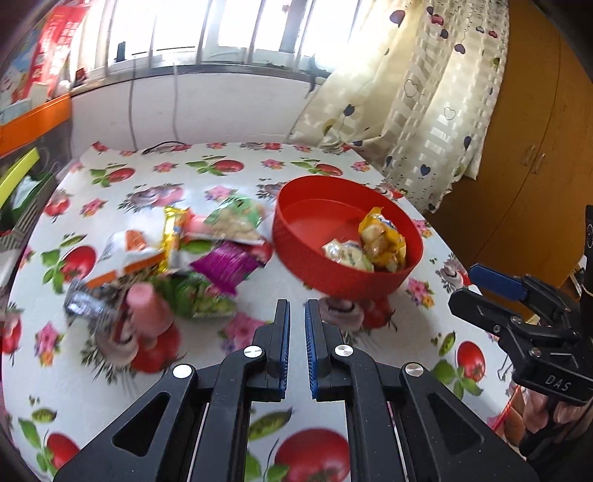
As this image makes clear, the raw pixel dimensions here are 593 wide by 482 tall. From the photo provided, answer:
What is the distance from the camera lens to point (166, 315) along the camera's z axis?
19.3 centimetres

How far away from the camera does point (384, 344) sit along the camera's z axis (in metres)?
0.227

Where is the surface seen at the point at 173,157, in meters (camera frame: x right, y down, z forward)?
(-0.284, -0.215, 0.447)

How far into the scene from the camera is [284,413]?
0.523ft

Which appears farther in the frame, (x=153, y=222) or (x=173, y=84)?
(x=173, y=84)

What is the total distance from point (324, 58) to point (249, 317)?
30.75 inches

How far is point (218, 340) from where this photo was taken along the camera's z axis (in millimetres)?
196

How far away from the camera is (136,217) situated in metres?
0.284

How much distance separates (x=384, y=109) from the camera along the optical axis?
22.49 inches

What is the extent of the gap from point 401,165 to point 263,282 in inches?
32.61

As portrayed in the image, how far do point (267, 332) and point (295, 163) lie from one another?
1.628 ft

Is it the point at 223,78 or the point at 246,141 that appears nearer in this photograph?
the point at 223,78

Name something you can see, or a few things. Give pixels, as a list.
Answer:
- table [111, 389]

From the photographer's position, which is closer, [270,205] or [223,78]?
[270,205]

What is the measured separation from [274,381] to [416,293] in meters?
0.288

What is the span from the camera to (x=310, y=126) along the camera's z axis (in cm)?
60.8

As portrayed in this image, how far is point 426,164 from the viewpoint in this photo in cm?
76.4

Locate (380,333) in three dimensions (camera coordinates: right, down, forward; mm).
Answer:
(98, 97, 236)
